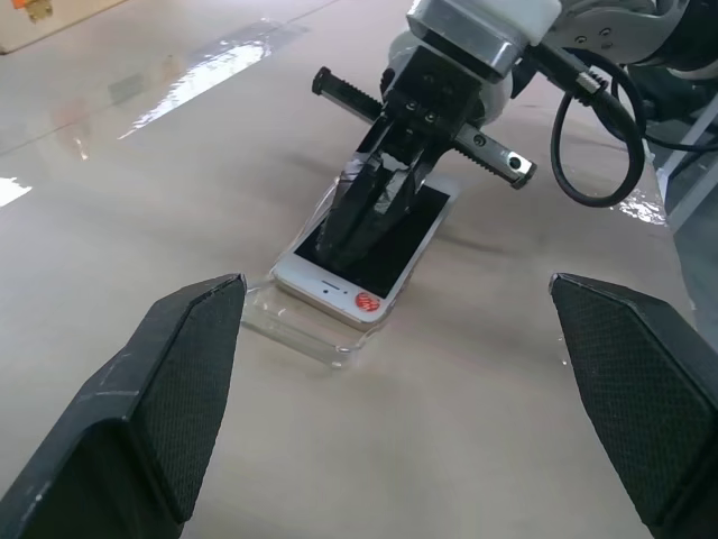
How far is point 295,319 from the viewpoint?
0.19 metres

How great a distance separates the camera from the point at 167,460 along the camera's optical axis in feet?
0.21

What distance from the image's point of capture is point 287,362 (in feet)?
0.57

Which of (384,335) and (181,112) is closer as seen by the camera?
(384,335)

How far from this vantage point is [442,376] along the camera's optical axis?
0.587 ft

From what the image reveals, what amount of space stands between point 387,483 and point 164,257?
5.30 inches

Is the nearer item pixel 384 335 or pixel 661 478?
pixel 661 478

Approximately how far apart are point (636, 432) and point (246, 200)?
0.21 meters

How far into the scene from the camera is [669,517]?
0.06 metres

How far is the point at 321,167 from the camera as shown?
269 mm

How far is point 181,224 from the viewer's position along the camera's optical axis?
0.712 feet

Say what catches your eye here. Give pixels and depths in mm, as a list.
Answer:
- black screen (370,253): 214 mm

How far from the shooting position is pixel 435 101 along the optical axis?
18.8 centimetres

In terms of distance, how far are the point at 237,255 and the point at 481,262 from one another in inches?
4.92

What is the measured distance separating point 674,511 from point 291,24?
477 millimetres

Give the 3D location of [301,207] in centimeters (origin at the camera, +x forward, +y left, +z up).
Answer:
(24.0, 3.1, 3.5)

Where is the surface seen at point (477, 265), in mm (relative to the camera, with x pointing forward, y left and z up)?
(232, -62, 3)

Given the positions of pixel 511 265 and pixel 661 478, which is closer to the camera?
pixel 661 478
